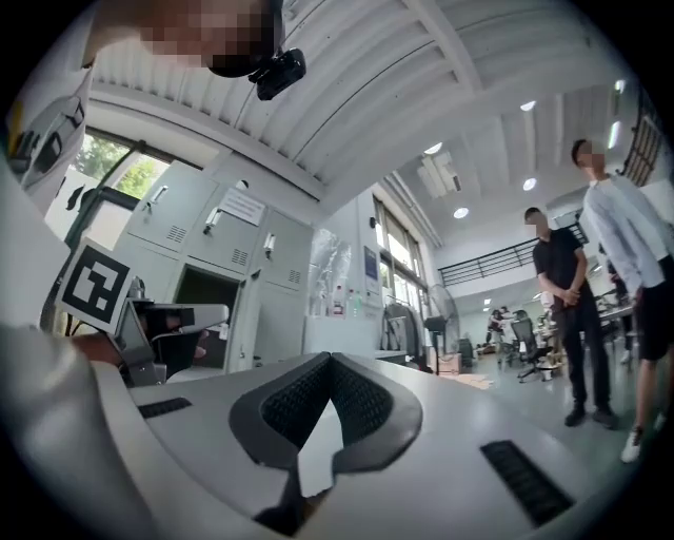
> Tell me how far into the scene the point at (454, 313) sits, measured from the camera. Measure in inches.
About 55.9 in.
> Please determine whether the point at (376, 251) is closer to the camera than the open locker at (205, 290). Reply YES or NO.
NO.
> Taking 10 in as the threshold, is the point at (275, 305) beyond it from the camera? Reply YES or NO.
YES.
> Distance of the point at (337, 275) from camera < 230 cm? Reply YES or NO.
YES.
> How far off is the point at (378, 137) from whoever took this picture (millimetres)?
About 1221 mm.
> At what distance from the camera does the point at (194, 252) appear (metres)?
About 0.514 m.
